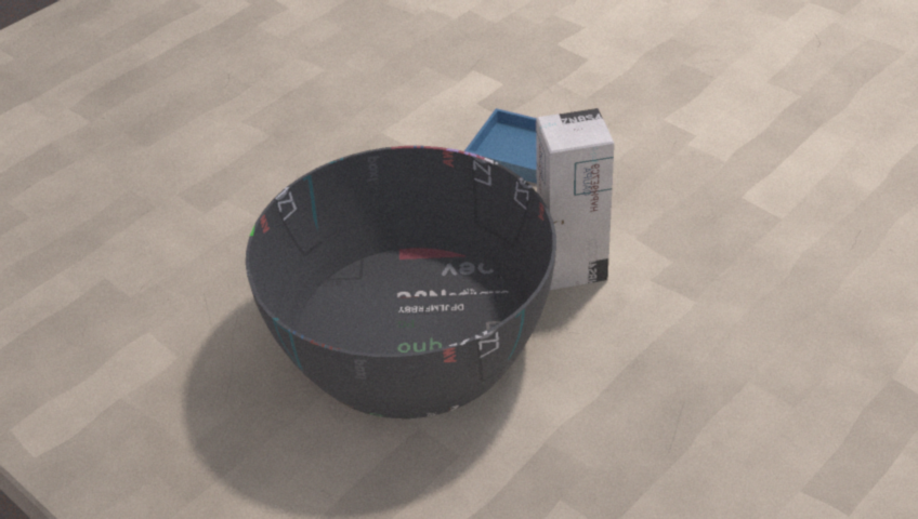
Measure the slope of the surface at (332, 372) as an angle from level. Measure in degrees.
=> About 80°.
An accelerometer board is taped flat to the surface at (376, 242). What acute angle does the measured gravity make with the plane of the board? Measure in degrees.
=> About 25°.
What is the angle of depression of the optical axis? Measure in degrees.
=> About 43°.
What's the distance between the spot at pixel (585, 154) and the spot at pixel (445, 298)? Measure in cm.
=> About 10.6cm.
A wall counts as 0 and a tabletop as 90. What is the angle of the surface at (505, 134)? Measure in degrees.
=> About 90°.
